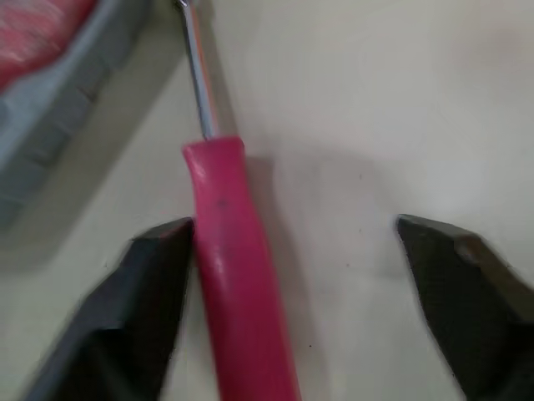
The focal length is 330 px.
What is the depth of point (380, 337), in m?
0.09
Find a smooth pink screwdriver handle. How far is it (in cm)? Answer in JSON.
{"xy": [254, 365], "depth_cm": 8.1}
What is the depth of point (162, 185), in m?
0.10
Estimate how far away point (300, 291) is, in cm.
9.4
